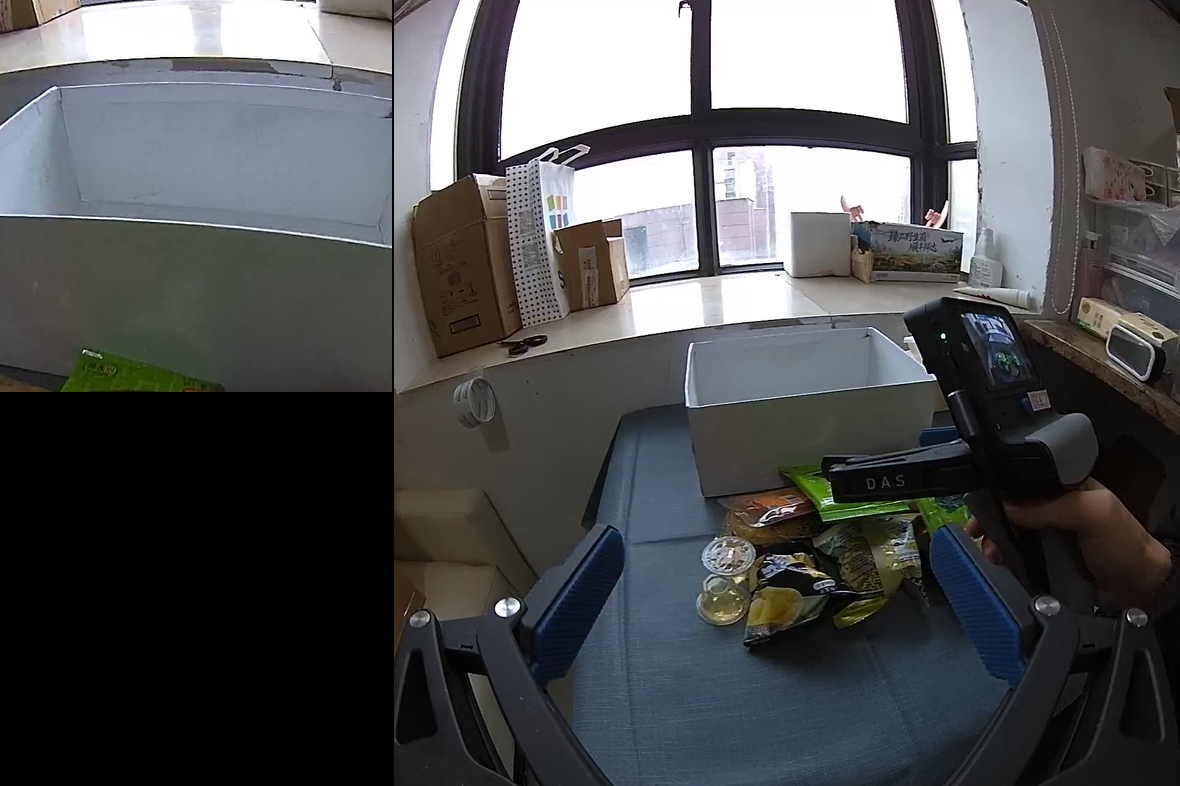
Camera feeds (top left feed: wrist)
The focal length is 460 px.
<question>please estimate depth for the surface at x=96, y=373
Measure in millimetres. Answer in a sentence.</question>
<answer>From the lens, the surface at x=96, y=373 is about 212 mm away.</answer>
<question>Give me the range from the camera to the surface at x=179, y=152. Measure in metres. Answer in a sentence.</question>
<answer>In this image, the depth of the surface at x=179, y=152 is roughly 0.394 m.</answer>
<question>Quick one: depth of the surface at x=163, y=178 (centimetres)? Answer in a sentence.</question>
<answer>The distance between the lens and the surface at x=163, y=178 is 40.8 cm.</answer>
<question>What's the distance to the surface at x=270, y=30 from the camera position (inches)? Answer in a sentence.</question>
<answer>Relative to the camera, the surface at x=270, y=30 sits at a depth of 20.8 in.</answer>
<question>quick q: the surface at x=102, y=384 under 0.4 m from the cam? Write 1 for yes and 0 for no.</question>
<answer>1</answer>
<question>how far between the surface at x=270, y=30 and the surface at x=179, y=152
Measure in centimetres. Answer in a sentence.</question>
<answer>The direct distance between the surface at x=270, y=30 and the surface at x=179, y=152 works out to 23.9 cm.</answer>
